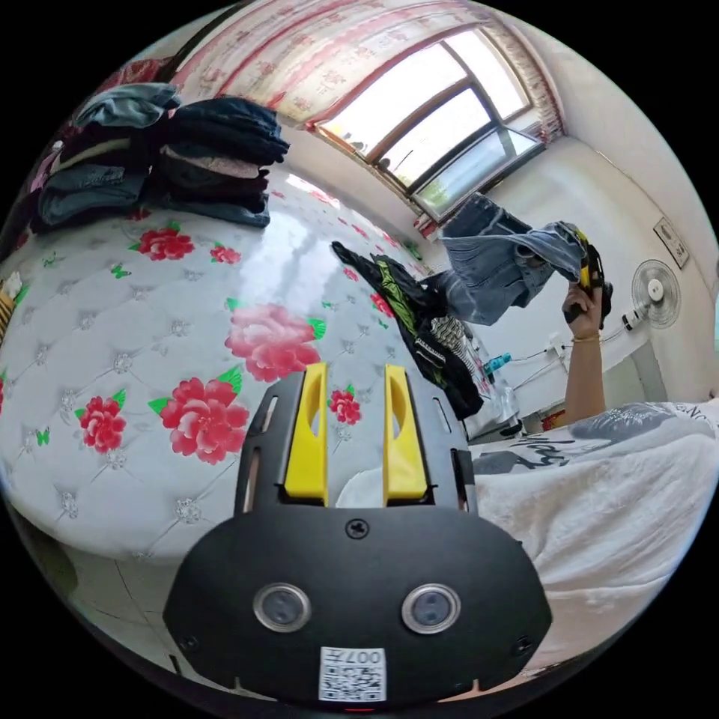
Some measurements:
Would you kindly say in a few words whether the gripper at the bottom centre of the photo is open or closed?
It is open

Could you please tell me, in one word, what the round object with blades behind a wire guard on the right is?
Fan

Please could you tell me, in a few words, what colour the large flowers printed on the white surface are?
Pinkish red

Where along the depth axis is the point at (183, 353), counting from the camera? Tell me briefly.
About 0.294m.

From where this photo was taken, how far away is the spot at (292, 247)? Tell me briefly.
0.687m or so.

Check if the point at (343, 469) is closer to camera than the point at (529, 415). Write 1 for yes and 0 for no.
1

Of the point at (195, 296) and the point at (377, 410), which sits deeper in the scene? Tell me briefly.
It's the point at (377, 410).

